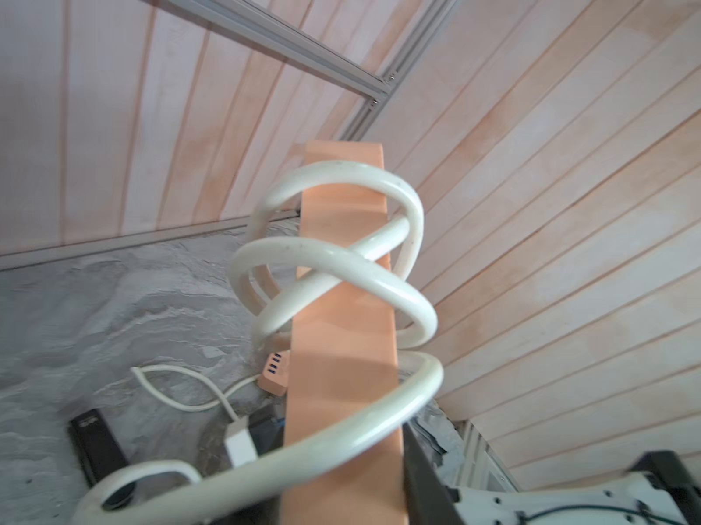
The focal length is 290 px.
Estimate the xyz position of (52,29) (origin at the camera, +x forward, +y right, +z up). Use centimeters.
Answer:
(26.7, -27.4, 20.1)

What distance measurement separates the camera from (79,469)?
30.7cm

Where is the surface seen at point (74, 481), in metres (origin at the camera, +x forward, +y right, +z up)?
(0.301, -0.295, -0.220)

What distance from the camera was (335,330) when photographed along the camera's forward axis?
0.081m

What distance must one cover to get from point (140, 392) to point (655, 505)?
560 mm

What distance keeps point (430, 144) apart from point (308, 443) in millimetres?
718

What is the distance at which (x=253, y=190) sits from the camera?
67.2 centimetres

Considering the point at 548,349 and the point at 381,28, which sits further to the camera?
the point at 548,349

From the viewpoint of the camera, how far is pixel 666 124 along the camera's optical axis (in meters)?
0.510

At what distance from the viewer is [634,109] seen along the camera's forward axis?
0.524m

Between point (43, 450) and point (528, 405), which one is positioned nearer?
point (43, 450)

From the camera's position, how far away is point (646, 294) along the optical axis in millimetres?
567

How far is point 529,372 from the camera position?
2.280ft

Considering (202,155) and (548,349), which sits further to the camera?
(548,349)

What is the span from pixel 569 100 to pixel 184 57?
0.643 m

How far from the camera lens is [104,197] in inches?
16.52

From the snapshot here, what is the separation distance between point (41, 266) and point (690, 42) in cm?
101.2

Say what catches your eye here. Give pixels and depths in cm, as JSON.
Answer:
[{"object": "strip", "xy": [344, 344], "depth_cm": 8.0}]
